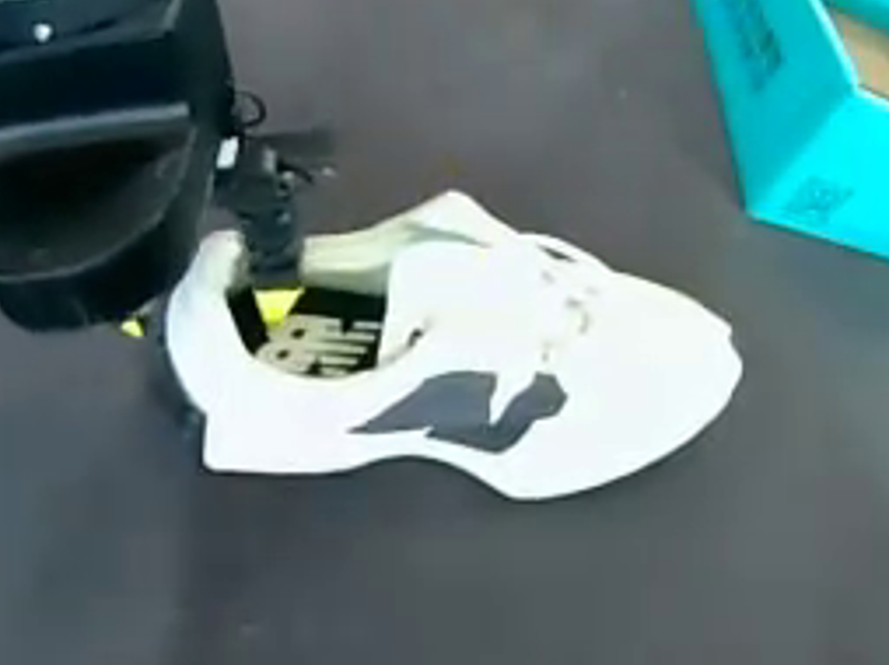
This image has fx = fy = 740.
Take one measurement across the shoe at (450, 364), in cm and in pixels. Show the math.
Real size ≈ 12.2 cm
Endpoints: (442, 460), (466, 202)
Apparent size = √((466 − 442)² + (460 − 202)²) = 259 px
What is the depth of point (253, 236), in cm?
26.6
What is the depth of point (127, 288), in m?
0.18
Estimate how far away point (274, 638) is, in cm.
33.9
